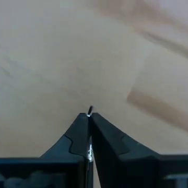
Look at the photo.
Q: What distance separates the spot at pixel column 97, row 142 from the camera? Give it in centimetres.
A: 8.5
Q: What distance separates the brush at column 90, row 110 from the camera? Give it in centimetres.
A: 11.2
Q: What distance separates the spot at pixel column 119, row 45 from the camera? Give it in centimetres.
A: 10.9
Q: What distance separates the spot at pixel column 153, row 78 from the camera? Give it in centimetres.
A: 11.2
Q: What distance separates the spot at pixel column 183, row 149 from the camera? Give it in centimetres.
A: 11.8
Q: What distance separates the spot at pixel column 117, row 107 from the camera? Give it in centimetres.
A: 11.3
